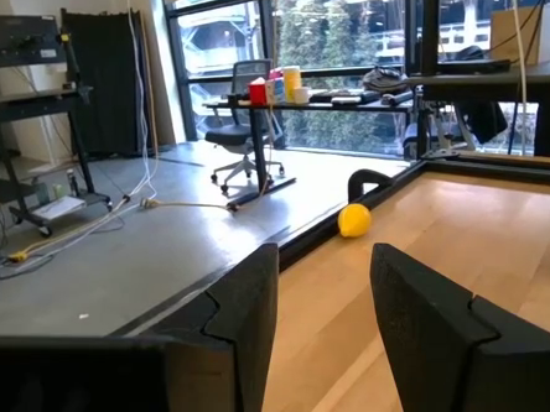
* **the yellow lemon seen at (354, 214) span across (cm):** 4.2
